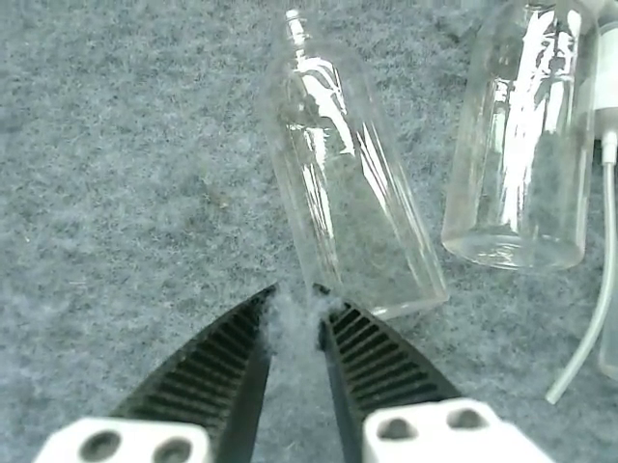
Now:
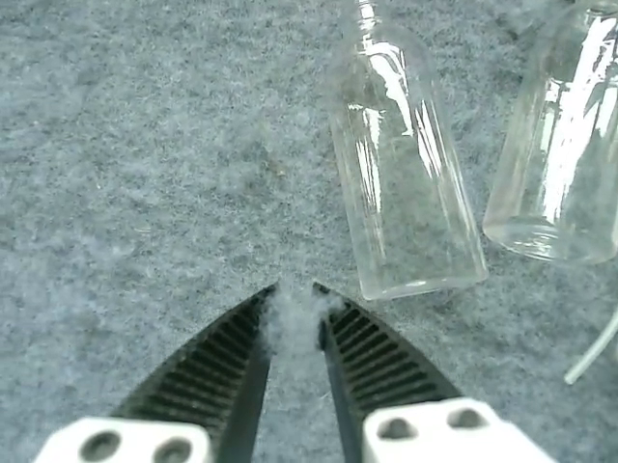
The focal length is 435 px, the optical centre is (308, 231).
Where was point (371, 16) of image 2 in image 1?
[300, 32]
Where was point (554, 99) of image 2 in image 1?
[503, 99]
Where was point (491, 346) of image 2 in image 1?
[466, 369]
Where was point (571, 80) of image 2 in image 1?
[515, 78]
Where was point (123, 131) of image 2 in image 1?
[51, 177]
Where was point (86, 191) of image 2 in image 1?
[14, 246]
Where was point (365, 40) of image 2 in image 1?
[299, 57]
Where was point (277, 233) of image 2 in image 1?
[225, 270]
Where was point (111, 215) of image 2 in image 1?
[43, 269]
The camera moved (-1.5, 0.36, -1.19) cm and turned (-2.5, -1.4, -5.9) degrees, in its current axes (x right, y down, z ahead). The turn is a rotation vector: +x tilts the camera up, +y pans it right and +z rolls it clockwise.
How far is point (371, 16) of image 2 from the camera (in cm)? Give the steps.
Match in image 1: (300, 32)
Lens distortion: small
Without the rotation = (300, 32) rotated by (2.5, 1.4, 5.9) degrees = (332, 9)
Disparity in x = 332 − 371 = -39 px
Pixels from centre = 332 − 308 = 24 px
Depth = (focal length × move right − pixels from centre × move ahead) ÷ disparity = (435 × (-1.5) − 24 × (-1.19)) ÷ (-39) = (-652.5 − (-28.56)) ÷ (-39) = -623.94 ÷ (-39) = 16.0 cm
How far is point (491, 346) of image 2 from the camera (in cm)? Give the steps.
Match in image 1: (466, 369)
Lens distortion: small
Without the rotation = (466, 369) rotated by (2.5, 1.4, 5.9) degrees = (462, 365)
Disparity in x = 462 − 491 = -29 px
Pixels from centre = 462 − 308 = 154 px
Depth = (focal length × move right − pixels from centre × move ahead) ÷ disparity = (435 × (-1.5) − 154 × (-1.19)) ÷ (-29) = (-652.5 − (-183.26)) ÷ (-29) = -469.24 ÷ (-29) = 16.2 cm
